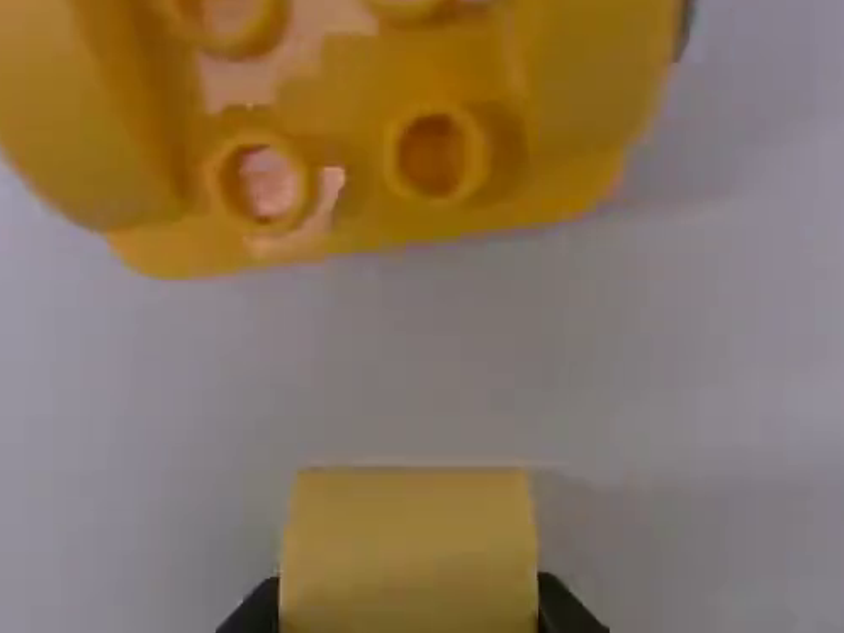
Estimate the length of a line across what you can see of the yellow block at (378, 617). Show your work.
True span ≈ 3.1 cm
Endpoints: (279, 617), (537, 617)
Span in pixels = 537 - 279 = 258 px
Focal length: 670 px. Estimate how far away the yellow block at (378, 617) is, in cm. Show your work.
Distance from the camera = focal length · true span / span in pixels = 670 · 3.1 / 258 = 8.1 cm
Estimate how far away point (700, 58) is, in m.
0.07
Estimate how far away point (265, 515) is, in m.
0.10
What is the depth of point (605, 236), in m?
0.08
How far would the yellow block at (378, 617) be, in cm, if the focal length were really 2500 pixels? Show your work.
Distance from the camera = focal length · true span / span in pixels = 2500 · 3.1 / 258 = 30.0 cm
